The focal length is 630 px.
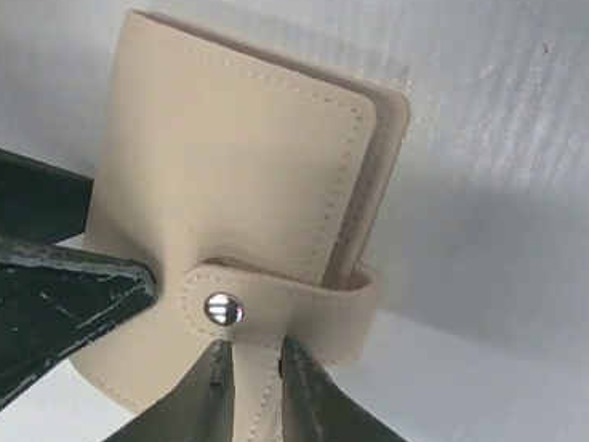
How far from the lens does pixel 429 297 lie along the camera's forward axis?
15.0 cm

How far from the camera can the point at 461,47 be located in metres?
0.140

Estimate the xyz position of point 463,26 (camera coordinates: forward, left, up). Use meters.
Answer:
(0.139, -0.036, 0.041)

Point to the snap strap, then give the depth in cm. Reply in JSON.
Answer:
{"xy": [264, 402], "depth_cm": 15.8}

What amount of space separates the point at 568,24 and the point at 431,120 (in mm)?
32

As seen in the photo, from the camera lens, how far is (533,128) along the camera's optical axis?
0.135 meters

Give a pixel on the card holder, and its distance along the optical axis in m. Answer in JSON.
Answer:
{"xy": [231, 144], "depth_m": 0.149}

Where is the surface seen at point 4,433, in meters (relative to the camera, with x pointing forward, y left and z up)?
(0.234, 0.115, -0.084)

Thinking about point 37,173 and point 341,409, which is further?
point 37,173

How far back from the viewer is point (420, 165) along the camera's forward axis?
0.147 meters

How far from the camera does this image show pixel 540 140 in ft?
0.443

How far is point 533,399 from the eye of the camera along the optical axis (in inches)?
5.58

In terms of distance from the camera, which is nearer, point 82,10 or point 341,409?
point 341,409

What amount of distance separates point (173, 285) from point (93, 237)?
33 mm

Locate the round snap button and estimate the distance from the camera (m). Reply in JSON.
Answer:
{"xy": [224, 306], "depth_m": 0.151}

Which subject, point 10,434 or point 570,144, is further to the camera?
point 10,434

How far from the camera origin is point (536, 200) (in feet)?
0.448

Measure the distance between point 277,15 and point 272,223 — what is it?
0.052 m

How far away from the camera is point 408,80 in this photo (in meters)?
0.146
